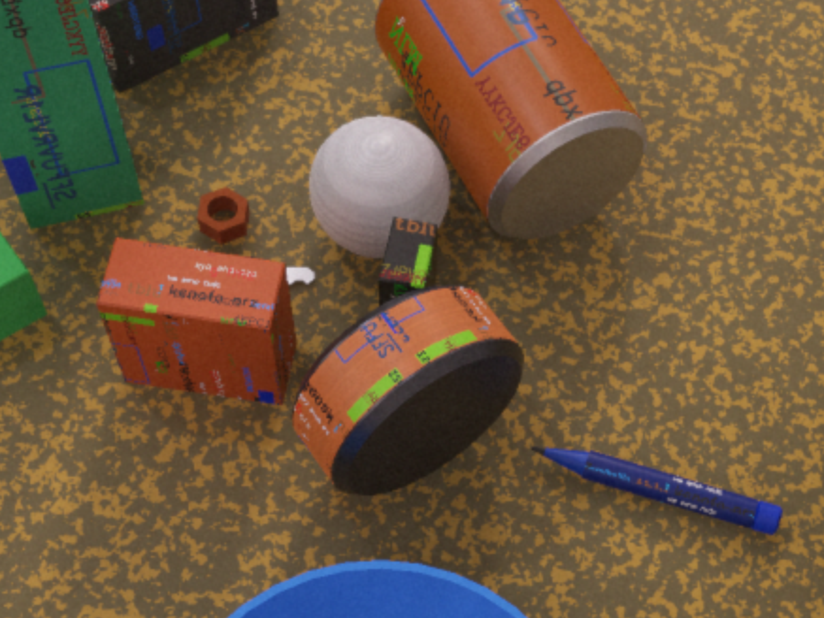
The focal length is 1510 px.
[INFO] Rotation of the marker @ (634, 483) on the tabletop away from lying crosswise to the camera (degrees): 19
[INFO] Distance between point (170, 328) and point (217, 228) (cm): 8.2
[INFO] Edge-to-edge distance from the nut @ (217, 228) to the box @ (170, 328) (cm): 4.1
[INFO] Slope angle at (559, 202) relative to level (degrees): 90
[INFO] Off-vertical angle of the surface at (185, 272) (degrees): 90
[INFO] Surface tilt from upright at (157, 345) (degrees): 0
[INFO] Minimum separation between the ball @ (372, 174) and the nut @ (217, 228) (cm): 3.0
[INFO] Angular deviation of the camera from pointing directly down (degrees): 30
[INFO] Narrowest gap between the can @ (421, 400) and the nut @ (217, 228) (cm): 10.0
